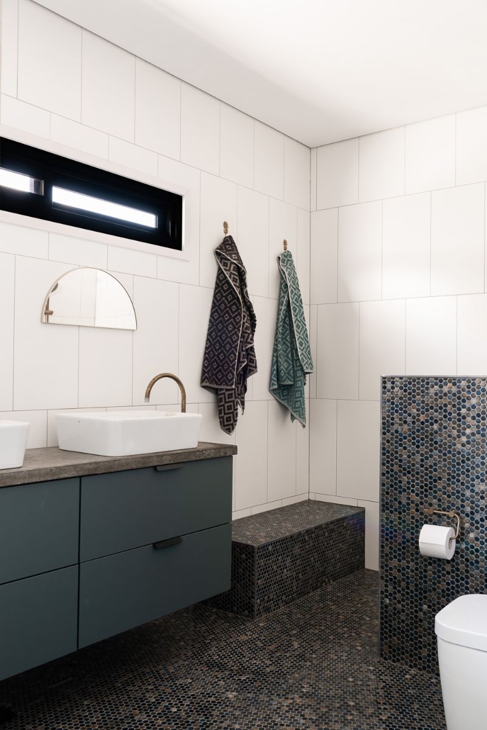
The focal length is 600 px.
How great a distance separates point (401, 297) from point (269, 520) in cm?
151

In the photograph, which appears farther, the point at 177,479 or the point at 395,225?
the point at 395,225

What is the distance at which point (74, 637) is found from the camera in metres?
1.93

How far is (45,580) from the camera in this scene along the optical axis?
72.4 inches

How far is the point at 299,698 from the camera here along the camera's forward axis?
84.5 inches

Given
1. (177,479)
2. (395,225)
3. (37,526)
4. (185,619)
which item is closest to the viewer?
(37,526)

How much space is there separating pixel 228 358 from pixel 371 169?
1.59 meters

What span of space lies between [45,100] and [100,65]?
1.24 feet

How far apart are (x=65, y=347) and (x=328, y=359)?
191cm

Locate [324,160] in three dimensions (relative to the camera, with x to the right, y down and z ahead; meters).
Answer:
(0.53, -1.33, 3.93)

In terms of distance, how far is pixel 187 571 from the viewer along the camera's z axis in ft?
7.67

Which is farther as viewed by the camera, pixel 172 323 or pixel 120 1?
pixel 172 323

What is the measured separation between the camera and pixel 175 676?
2283 mm

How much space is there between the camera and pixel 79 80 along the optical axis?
2.51 metres

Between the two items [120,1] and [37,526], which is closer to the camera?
[37,526]

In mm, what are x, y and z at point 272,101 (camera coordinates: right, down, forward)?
(157, -1444, 3299)

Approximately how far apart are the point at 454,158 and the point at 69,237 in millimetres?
2198

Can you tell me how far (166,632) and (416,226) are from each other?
2.55 metres

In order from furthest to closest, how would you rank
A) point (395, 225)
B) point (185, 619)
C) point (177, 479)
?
point (395, 225)
point (185, 619)
point (177, 479)

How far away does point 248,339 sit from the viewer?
319 cm

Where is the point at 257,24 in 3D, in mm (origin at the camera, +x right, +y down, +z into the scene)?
(60, -1455, 2564)

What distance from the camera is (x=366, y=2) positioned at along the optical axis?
2.40 metres

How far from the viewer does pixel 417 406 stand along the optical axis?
96.8 inches
